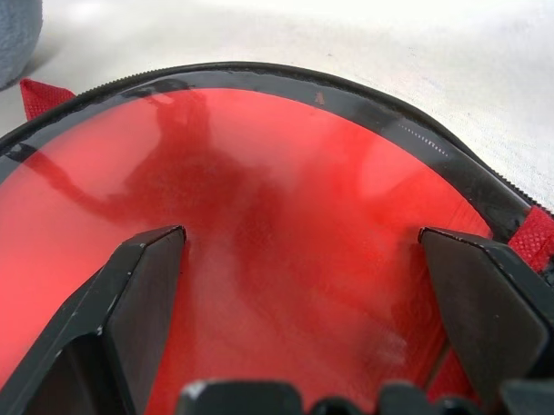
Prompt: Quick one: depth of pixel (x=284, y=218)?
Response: 4.4 in

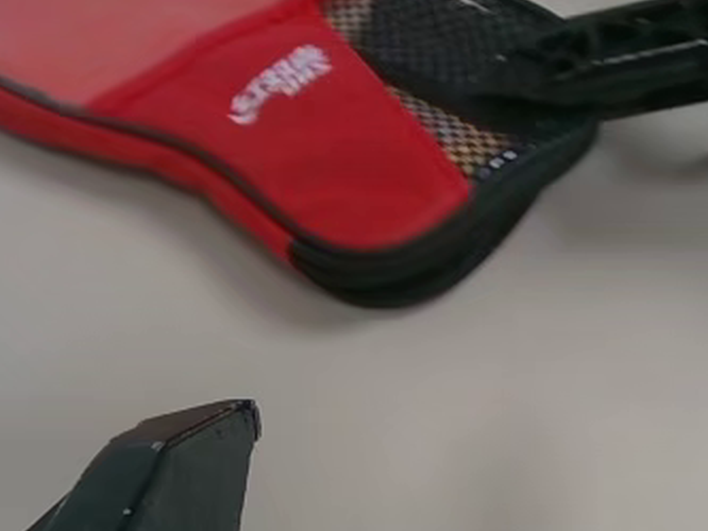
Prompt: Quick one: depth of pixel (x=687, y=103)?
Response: 9.5 in

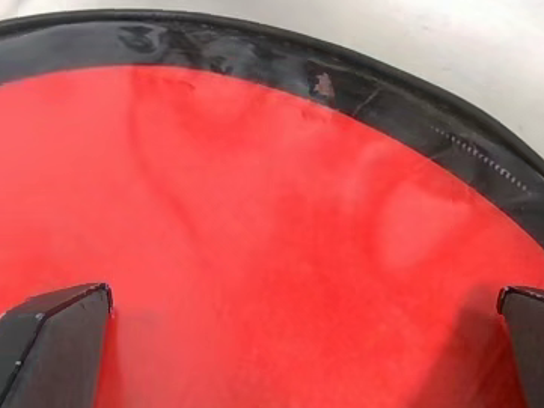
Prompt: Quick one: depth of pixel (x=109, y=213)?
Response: 4.7 in

